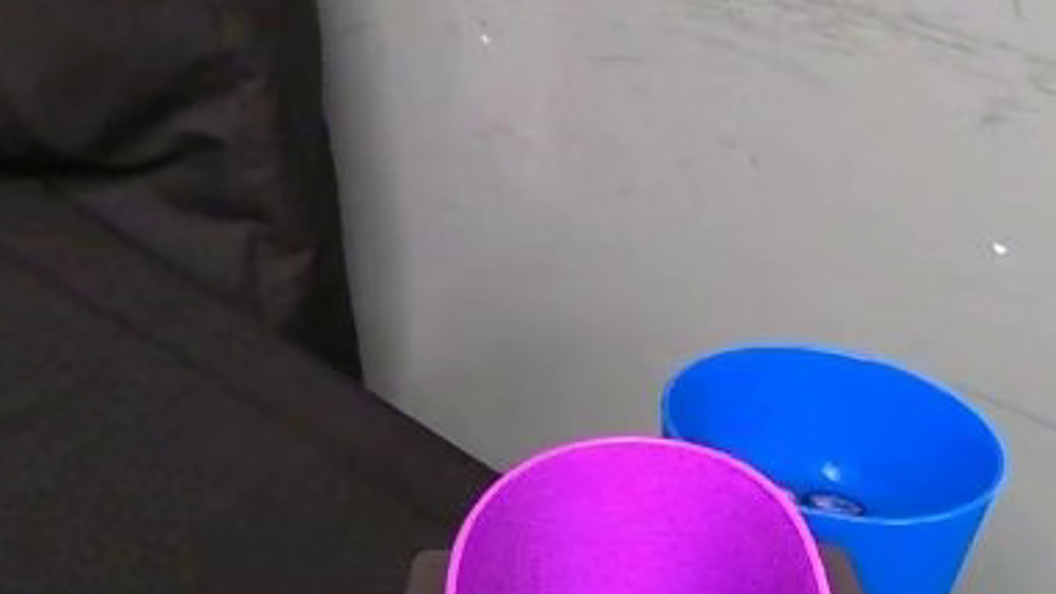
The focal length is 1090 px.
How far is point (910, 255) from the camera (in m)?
0.602
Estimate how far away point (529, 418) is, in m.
0.934
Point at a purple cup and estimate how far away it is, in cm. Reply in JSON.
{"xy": [673, 540], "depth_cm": 15.9}
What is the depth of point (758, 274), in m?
0.690
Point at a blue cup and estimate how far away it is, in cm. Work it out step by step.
Pixel: (894, 471)
Opposite edges: (742, 349), (962, 563)
Apparent size = √((962 - 742)² + (563 - 349)²) = 307 px
True size ≈ 7.6 cm
Distance = focal length × true size / apparent size = 1090 × 7.6 / 307 = 27.0 cm
